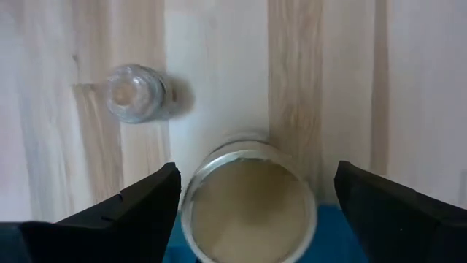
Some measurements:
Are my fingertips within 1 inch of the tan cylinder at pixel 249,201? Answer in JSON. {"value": true}
